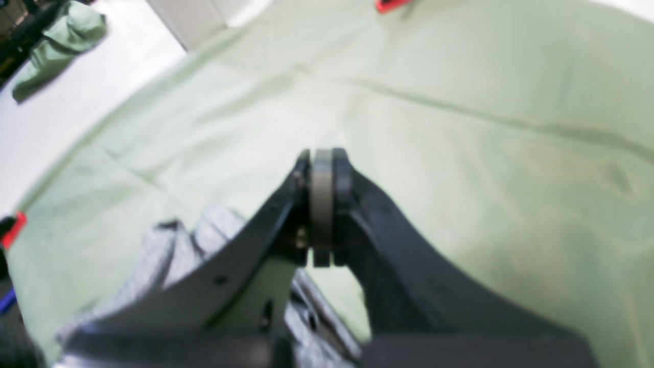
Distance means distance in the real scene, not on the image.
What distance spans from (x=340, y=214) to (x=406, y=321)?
4.0 cm

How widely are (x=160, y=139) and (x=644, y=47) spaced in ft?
1.749

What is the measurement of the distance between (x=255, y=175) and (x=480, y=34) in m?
0.290

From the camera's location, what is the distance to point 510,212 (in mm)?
198

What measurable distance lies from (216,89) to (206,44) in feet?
0.545

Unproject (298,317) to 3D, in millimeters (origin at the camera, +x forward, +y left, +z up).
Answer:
(201, 21, -96)

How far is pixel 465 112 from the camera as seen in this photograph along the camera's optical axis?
0.844 ft

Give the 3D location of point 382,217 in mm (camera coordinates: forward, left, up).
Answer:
(79, -16, -9)

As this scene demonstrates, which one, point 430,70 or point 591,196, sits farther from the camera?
point 430,70

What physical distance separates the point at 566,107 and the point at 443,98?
9.7cm

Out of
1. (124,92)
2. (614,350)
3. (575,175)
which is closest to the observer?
(614,350)

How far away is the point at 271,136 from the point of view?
32.1 cm

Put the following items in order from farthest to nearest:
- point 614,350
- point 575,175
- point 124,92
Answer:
point 124,92, point 575,175, point 614,350

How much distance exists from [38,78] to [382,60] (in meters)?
0.900

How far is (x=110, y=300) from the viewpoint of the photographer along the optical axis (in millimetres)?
265

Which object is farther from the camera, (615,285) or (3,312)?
(3,312)

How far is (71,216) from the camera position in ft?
1.169

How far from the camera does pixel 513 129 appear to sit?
0.233 metres

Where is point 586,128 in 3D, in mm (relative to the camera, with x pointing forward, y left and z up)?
(214, -200, 43)

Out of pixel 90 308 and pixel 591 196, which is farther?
pixel 90 308

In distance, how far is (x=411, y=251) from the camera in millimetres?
66

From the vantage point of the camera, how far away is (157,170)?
352 mm

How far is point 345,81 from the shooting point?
13.18 inches
